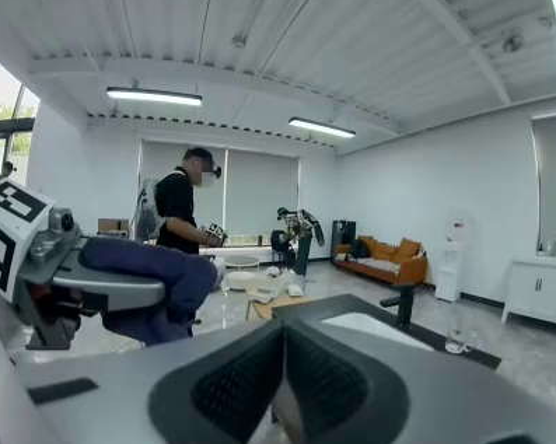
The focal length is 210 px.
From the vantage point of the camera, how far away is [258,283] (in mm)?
1919

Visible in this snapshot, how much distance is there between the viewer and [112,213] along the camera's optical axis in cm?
344.3

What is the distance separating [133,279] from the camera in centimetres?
15.9

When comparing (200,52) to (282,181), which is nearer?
(200,52)

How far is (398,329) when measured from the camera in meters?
0.71

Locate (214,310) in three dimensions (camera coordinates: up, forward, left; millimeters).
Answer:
(-1055, 2377, 754)

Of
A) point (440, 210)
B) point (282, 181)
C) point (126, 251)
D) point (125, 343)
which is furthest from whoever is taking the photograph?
point (282, 181)

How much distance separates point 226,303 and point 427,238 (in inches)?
127.01

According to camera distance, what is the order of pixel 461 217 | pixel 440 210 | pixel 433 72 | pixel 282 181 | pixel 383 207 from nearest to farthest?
pixel 433 72 → pixel 461 217 → pixel 440 210 → pixel 383 207 → pixel 282 181

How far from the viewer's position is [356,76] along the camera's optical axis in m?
2.10

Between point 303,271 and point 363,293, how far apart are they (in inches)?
43.71

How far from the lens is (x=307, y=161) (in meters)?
4.82

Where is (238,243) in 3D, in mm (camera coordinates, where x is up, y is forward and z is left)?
(-455, 4496, 844)

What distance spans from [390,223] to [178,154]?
4.35m

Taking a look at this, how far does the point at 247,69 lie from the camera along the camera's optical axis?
2107mm

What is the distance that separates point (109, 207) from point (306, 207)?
4084mm

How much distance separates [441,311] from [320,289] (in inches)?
69.47

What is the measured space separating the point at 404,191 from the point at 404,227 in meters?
0.66

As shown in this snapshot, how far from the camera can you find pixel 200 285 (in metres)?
0.21

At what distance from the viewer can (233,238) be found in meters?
4.46

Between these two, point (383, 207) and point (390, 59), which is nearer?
point (390, 59)

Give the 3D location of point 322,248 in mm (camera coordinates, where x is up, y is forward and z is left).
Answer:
(-636, 4913, -1062)
